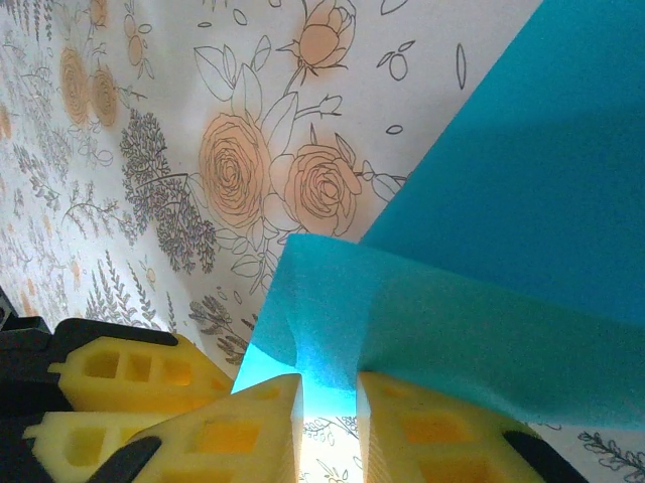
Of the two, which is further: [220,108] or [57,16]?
[57,16]

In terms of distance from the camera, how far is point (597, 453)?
0.076 metres

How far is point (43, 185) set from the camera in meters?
0.295

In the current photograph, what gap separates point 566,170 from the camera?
54mm

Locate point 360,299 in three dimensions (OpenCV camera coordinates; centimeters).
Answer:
(0.7, 1.2, 7.9)

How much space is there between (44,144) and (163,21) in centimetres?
18.7

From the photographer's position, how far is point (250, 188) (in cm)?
13.1

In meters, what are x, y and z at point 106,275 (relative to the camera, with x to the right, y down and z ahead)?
(-0.135, 0.021, 0.241)

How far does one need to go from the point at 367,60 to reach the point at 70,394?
5.04 inches

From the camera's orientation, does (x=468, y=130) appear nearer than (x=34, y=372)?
Yes

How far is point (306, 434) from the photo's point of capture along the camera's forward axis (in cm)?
13.7

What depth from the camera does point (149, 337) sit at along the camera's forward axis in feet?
0.465

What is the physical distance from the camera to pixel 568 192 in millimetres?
54

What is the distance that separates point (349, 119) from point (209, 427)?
75mm

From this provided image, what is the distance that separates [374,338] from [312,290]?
0.017 metres

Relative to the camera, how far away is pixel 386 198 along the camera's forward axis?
0.316ft

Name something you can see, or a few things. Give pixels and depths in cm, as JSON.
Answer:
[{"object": "paper", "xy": [504, 201], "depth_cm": 5.9}]

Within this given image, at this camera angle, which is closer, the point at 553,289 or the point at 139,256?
the point at 553,289
